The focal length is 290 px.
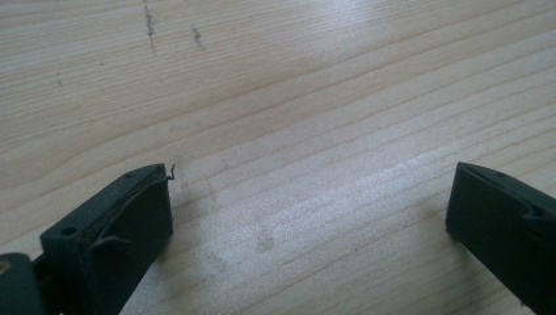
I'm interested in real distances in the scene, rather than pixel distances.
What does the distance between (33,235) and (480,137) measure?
0.173 m

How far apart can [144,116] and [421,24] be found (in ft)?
0.455

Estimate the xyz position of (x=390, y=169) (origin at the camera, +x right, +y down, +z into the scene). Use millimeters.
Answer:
(43, 5, 109)

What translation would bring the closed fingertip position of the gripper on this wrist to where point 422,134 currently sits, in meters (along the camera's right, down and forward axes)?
(0.049, -0.017, 0.002)

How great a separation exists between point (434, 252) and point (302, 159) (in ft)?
0.184

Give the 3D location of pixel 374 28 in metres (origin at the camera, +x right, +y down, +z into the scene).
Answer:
(0.048, -0.064, 0.140)

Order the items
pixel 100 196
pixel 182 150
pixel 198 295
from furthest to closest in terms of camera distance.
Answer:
pixel 182 150, pixel 198 295, pixel 100 196

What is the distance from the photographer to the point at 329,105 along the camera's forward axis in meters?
0.121

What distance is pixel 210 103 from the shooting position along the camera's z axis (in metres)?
0.122

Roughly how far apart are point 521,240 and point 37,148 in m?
0.161

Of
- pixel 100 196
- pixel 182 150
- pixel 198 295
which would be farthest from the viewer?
pixel 182 150

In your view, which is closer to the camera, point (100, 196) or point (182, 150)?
point (100, 196)

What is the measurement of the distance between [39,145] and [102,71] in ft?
0.134

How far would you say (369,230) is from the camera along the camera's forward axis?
0.326 ft

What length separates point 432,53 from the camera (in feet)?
0.438

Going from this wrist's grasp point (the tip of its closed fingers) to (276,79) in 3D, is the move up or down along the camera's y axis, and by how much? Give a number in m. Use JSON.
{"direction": "up", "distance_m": 0.042}

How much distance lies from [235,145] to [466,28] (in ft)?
0.420

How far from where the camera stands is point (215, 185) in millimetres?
106

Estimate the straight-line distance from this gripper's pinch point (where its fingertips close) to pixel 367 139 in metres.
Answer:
0.030

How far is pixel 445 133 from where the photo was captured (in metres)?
0.116

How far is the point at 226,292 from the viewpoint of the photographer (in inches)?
3.59

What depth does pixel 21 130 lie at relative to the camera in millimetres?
117

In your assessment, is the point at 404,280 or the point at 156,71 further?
the point at 156,71

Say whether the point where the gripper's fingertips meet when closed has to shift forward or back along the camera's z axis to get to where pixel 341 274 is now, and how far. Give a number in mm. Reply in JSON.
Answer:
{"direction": "back", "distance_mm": 20}

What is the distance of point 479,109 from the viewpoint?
12.1 cm

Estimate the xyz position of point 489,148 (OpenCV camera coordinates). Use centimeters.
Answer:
(8.5, -0.4, 11.3)

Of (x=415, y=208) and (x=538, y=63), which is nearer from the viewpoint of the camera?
(x=415, y=208)
